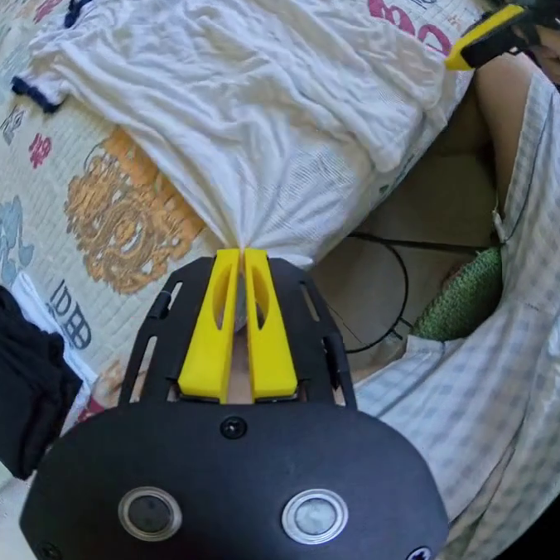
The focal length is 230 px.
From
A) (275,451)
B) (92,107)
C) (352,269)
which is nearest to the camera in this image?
(275,451)

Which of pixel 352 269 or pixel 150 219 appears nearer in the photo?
pixel 150 219

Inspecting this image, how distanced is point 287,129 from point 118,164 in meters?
0.189

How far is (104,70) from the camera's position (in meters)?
0.148

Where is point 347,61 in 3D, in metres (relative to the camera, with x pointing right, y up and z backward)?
(0.086, 0.226, -0.175)

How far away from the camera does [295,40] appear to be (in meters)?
0.165

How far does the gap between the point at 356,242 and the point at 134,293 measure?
70.9 centimetres

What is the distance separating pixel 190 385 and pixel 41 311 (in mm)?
322

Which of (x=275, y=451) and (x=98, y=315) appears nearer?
(x=275, y=451)

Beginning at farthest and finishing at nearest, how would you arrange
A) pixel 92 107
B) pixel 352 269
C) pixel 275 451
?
pixel 352 269 → pixel 92 107 → pixel 275 451

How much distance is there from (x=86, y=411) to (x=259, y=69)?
19.74 inches

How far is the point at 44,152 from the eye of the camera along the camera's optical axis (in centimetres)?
17.2

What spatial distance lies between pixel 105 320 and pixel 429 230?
37.89 inches

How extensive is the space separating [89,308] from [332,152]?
0.321 metres

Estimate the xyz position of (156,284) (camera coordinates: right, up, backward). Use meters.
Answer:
(-0.124, -0.007, -0.215)

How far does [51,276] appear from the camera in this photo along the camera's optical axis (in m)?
0.210

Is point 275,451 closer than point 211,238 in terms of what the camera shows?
Yes

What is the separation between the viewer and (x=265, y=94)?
0.591 ft

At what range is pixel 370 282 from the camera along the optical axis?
798 millimetres

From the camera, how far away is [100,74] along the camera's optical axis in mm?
147

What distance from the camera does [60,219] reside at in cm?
19.7

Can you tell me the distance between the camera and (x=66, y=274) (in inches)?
8.27

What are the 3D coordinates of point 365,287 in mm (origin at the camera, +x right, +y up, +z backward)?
(302, -33, -801)
